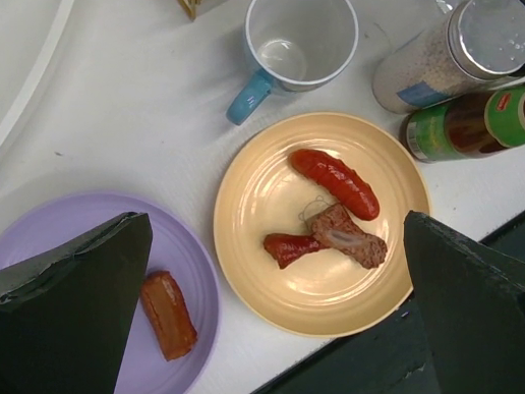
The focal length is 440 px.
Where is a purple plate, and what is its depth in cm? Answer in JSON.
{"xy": [155, 382], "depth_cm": 37.6}
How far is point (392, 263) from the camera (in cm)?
41.5
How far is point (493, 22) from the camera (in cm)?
28.6
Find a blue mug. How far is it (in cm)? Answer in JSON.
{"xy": [301, 18], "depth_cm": 36.5}
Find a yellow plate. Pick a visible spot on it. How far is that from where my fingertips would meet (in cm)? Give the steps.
Where the fingertips would meet: at (274, 222), depth: about 14.9 cm
Yellow plate: at (323, 298), depth: about 40.4 cm
Forward = object depth - fingertip depth = 40.4 - 14.9 = 25.5 cm
Right of the fingertips: about 4.1 cm
Down from the fingertips: about 10.1 cm
Total distance = sqrt(forward^2 + right^2 + down^2) = sqrt(25.5^2 + 4.1^2 + 10.1^2) = 27.7 cm
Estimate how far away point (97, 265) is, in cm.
10.9
